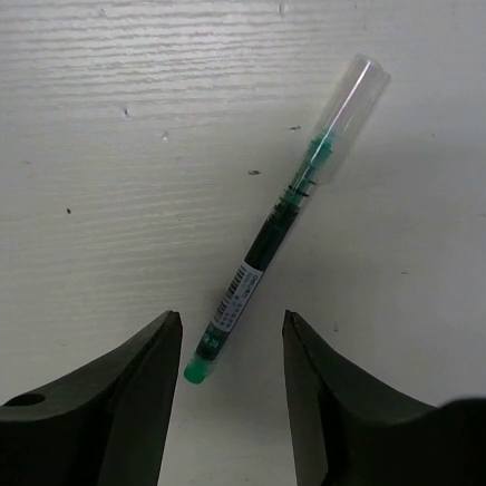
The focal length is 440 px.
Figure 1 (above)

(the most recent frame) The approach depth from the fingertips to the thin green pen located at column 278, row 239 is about 4 centimetres.
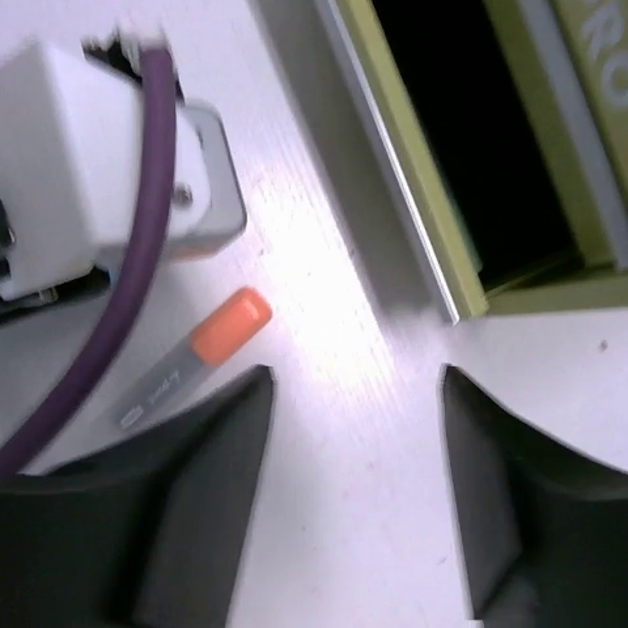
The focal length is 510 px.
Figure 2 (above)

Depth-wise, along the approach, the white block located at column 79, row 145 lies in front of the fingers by 3 centimetres.
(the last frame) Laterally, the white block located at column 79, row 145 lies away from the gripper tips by 7 centimetres to the left.
